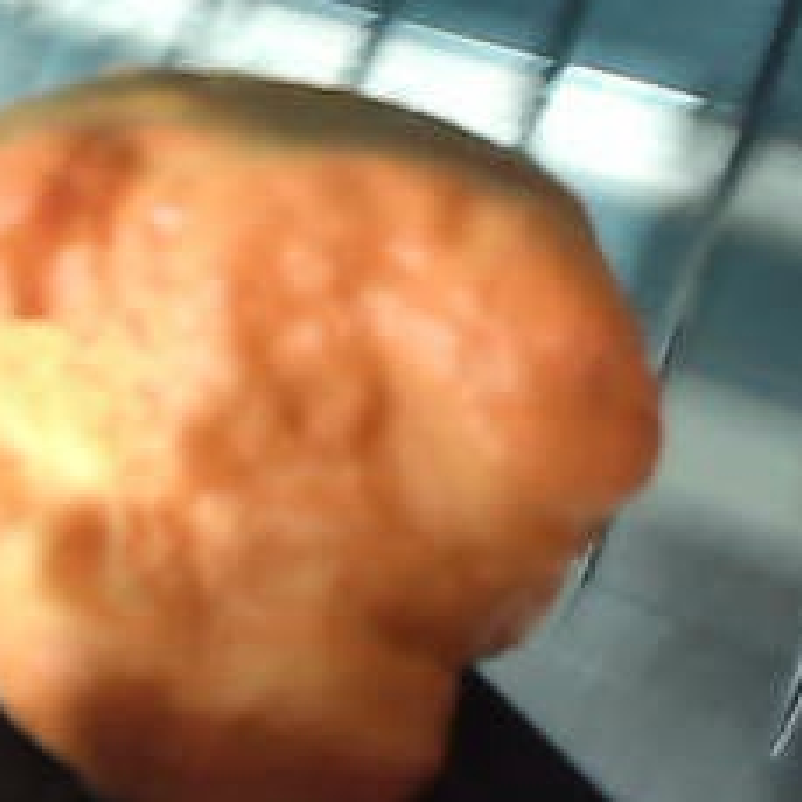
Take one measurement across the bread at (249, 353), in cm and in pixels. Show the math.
Actual size ≈ 4.1 cm
Edge pixels: (11, 711), (409, 114)
Size in the image = √((409 − 11)² + (711 − 114)²) = 718 px
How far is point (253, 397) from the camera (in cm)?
8.0
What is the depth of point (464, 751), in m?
0.090
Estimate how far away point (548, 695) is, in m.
0.241
